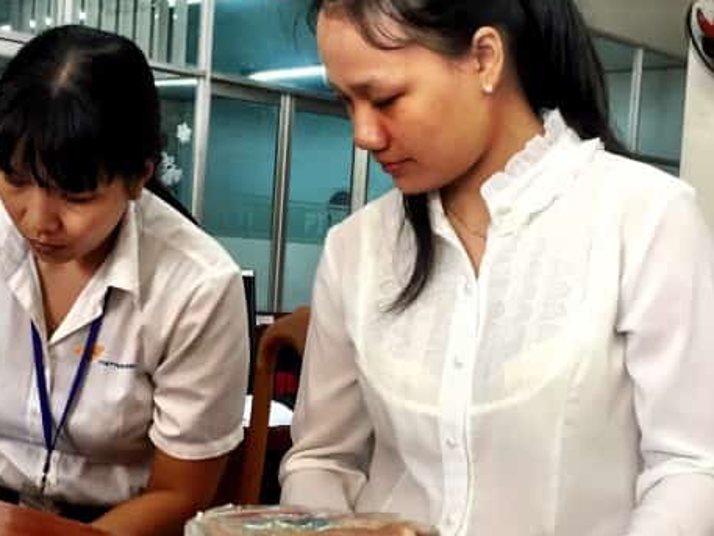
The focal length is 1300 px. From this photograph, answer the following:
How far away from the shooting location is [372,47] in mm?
1162

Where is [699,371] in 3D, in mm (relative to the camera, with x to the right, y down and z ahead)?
(299, 91, 1149)

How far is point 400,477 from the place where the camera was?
1.29 meters

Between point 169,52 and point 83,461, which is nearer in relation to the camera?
point 83,461

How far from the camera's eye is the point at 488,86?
121 cm

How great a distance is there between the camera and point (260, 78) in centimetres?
615

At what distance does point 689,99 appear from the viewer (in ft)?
17.6

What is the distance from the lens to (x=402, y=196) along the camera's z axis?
1304 mm

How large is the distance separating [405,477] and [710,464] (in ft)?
1.00

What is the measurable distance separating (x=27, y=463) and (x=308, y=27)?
2.29 ft

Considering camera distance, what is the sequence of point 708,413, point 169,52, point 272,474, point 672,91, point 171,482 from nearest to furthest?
point 708,413, point 171,482, point 272,474, point 169,52, point 672,91

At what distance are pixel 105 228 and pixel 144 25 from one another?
442 centimetres

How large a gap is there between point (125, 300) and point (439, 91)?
58 centimetres

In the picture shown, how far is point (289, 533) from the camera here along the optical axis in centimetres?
67

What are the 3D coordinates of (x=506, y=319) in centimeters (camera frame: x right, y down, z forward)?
(14, 5, 123)

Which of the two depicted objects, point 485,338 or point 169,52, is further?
point 169,52

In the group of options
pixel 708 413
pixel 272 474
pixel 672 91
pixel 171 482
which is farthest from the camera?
pixel 672 91

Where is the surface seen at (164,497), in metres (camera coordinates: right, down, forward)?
(-0.23, 0.27, 1.51)

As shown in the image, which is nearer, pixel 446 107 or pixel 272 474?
pixel 446 107

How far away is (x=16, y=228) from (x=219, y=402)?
323mm

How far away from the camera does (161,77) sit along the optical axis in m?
5.74

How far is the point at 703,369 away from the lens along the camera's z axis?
3.78 ft

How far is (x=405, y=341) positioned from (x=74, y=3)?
450cm
